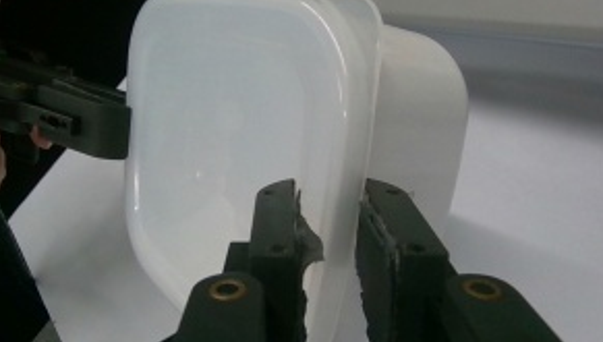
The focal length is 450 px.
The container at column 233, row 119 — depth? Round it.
In camera coordinates, the container at column 233, row 119 has a depth of 14 centimetres.
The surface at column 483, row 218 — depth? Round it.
In camera coordinates, the surface at column 483, row 218 has a depth of 20 centimetres.
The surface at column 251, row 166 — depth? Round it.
In camera coordinates, the surface at column 251, row 166 has a depth of 13 centimetres.
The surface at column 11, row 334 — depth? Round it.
In camera coordinates, the surface at column 11, row 334 has a depth of 124 centimetres.
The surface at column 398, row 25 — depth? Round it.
In camera coordinates, the surface at column 398, row 25 has a depth of 29 centimetres.
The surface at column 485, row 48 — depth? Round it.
In camera coordinates, the surface at column 485, row 48 has a depth of 25 centimetres.
